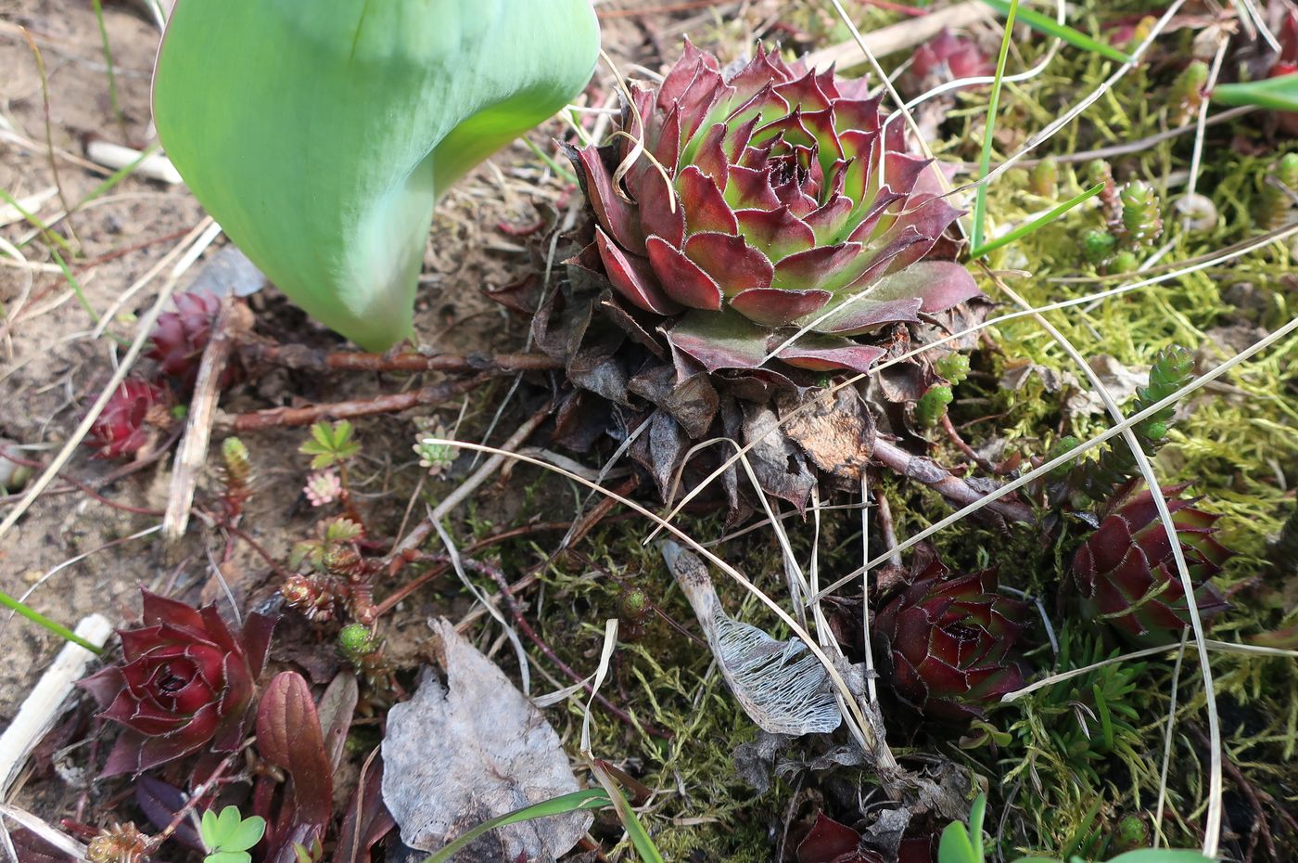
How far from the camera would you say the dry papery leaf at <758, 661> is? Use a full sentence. The range from the camera to the dry papery leaf at <758, 661> is 0.162 meters.
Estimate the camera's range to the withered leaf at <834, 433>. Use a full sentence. Relative to the camera, the withered leaf at <834, 433> sits at a depth of 0.168 meters.
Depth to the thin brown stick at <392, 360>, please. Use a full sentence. The camera sees the thin brown stick at <392, 360> at a depth of 0.188 meters.
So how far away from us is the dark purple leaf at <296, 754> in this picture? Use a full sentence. From the viewpoint of this photo, the dark purple leaf at <296, 754> is 0.154 meters away.
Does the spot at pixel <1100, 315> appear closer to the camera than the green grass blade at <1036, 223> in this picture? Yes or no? No.
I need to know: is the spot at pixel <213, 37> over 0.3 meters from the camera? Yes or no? No.
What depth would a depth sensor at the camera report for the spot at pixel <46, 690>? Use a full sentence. From where the picture was taken, the spot at pixel <46, 690> is about 0.168 meters away.
